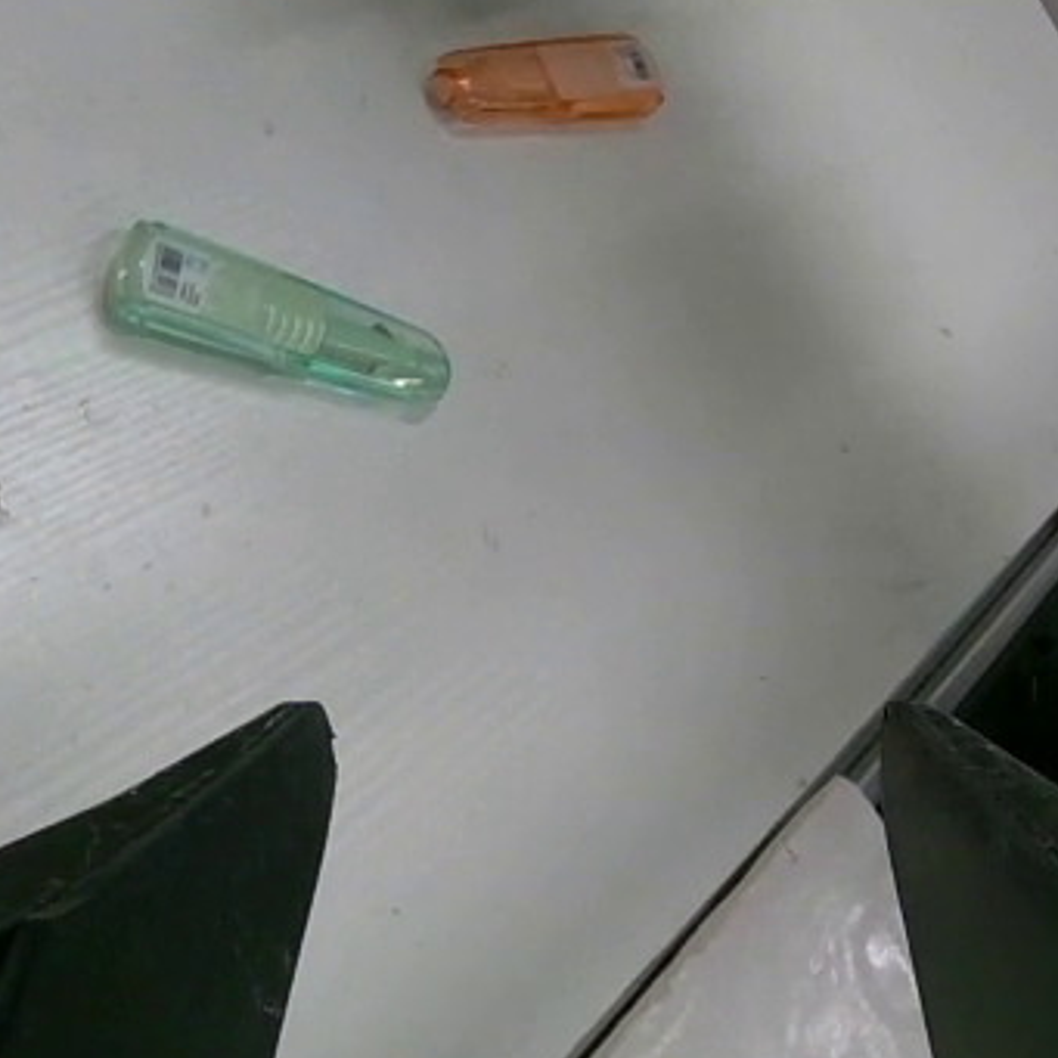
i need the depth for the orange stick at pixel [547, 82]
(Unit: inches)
14.5 inches or so.
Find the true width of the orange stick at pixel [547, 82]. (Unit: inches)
1.0 inches wide.
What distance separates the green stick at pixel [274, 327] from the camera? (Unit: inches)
11.5 inches.
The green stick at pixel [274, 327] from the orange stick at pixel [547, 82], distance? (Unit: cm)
13.4 centimeters or so.
